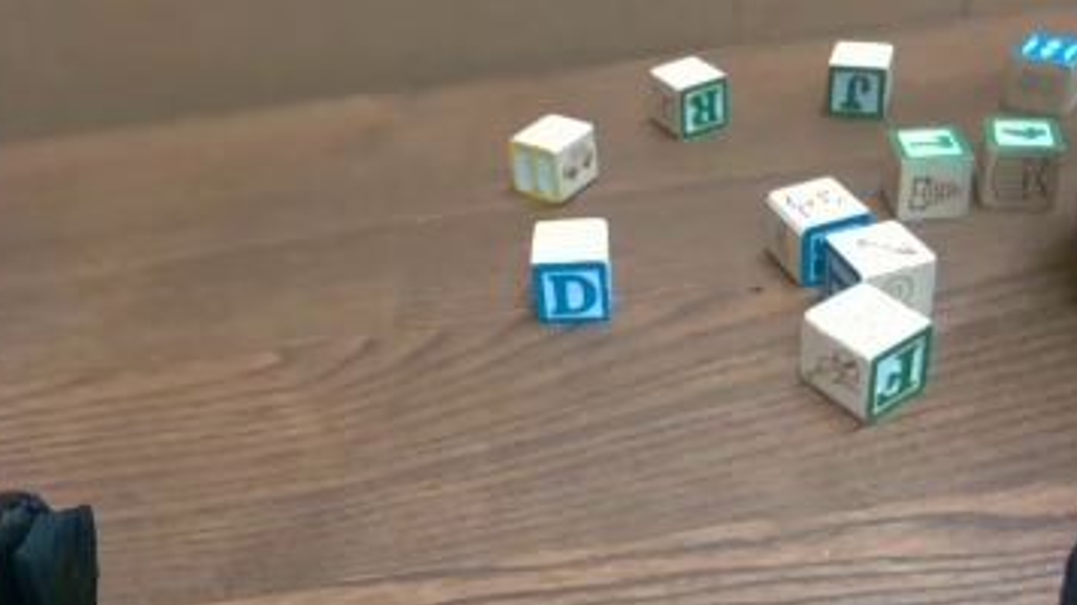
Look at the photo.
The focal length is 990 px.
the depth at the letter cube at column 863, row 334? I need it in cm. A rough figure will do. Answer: It's about 32cm away.
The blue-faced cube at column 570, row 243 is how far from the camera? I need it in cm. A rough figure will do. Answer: The camera is 39cm from the blue-faced cube at column 570, row 243.
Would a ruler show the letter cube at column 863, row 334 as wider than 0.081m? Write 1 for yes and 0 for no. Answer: 0
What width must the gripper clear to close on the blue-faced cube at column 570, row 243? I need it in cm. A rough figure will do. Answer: 3cm or so.
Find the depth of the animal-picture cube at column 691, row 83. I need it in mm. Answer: It's 509mm away.
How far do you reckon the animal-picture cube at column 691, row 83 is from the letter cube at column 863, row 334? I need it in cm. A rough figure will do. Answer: Straight line: 21cm.
